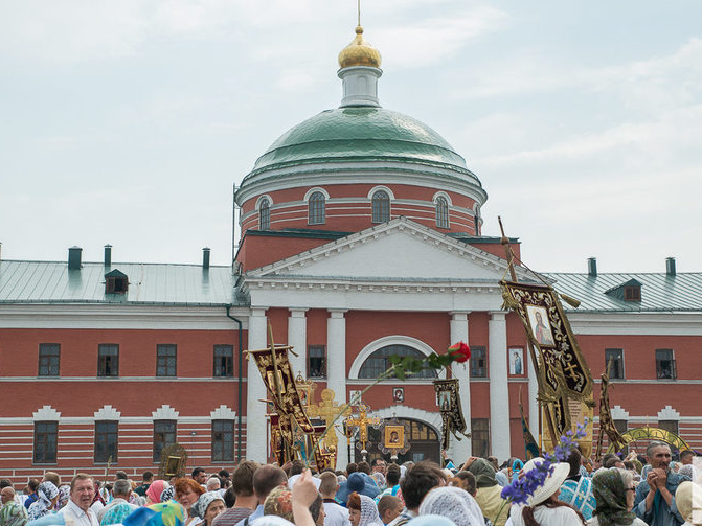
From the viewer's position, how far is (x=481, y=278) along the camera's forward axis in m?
36.4

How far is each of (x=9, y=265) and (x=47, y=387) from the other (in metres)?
7.54

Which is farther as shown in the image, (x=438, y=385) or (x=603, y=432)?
(x=438, y=385)

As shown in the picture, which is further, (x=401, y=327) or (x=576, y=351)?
(x=401, y=327)

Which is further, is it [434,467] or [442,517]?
[434,467]

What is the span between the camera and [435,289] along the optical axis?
118 feet

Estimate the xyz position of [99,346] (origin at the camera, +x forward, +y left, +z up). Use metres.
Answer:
(34.94, 9.68, -3.22)

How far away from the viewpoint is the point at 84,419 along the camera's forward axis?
34.2 meters

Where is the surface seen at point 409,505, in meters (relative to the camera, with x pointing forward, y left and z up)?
(5.47, -0.35, -1.46)

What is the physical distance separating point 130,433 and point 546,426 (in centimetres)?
2698

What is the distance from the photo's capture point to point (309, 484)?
433 centimetres

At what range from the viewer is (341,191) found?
39437 millimetres

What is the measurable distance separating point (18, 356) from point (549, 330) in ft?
93.8

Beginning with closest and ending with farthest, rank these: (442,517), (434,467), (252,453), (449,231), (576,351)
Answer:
(442,517), (434,467), (576,351), (252,453), (449,231)

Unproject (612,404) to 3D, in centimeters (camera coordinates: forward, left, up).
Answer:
(3820, -1097, -592)

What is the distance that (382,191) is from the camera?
130 ft

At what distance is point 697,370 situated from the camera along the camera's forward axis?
38707 mm

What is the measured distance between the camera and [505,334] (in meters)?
36.6

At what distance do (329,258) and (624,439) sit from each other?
21976 millimetres

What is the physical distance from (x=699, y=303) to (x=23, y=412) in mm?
28571

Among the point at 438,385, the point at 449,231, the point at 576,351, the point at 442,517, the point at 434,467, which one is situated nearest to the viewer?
the point at 442,517

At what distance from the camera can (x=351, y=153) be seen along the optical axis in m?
39.5

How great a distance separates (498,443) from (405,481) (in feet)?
101
